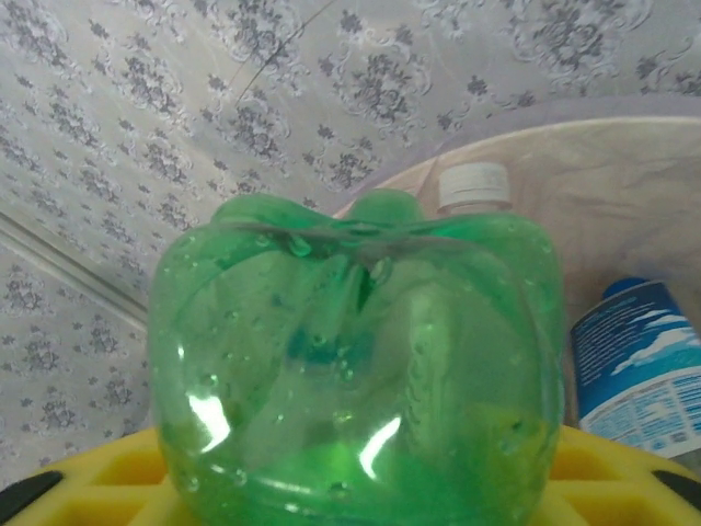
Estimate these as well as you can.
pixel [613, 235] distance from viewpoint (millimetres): 205
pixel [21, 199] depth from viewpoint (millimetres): 529
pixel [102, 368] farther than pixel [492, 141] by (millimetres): 465
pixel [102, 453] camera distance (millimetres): 70
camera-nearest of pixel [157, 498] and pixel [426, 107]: pixel [157, 498]
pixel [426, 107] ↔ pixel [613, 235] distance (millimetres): 145
